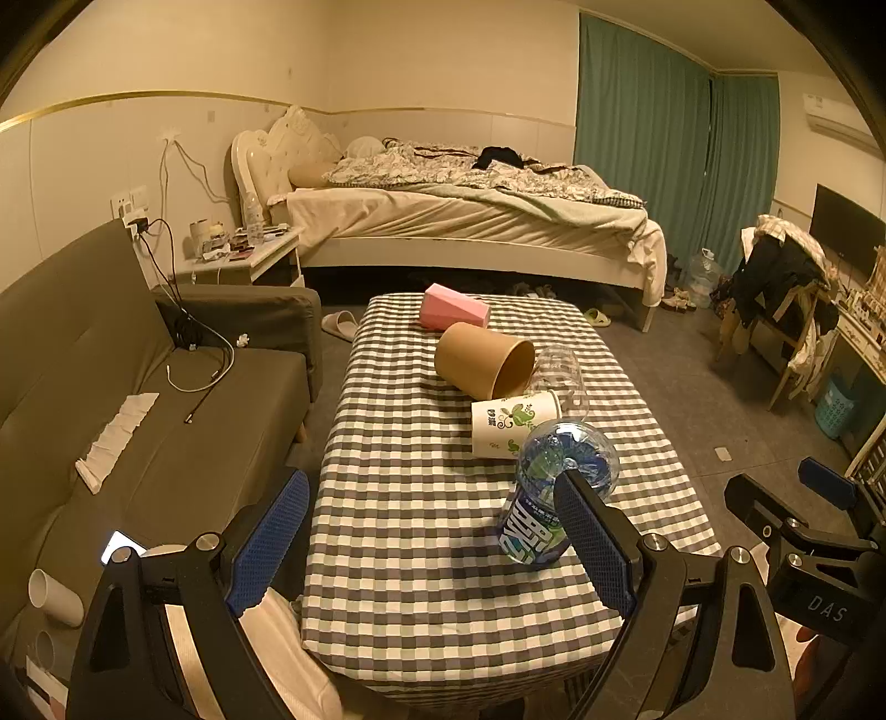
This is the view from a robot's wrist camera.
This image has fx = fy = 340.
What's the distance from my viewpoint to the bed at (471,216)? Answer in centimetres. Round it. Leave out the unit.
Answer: 135
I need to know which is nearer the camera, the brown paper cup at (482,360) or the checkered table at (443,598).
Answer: checkered table
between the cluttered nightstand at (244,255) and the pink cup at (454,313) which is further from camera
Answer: cluttered nightstand
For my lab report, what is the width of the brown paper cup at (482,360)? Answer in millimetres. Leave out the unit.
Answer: 75
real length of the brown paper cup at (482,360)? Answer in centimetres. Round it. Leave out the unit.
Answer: 11
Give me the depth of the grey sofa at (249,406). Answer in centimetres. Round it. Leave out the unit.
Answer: 66
